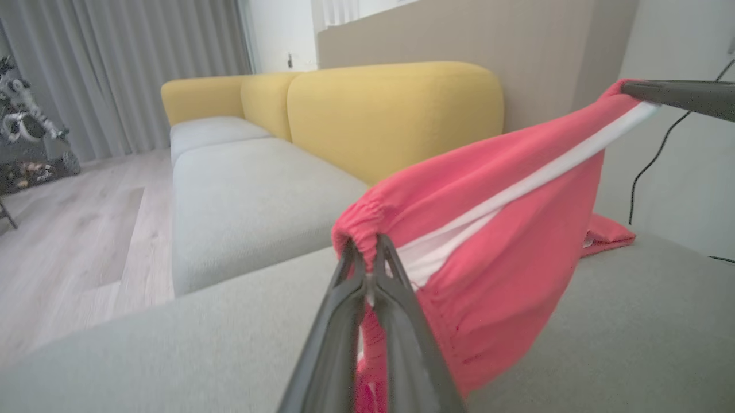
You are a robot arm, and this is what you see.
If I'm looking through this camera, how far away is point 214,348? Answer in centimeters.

33.0 cm.

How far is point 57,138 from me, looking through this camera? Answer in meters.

2.264 m.

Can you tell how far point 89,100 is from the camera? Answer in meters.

2.588 m.

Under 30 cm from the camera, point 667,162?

No.

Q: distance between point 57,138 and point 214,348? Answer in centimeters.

325.3 cm.

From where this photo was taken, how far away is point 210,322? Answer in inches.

14.6 in.

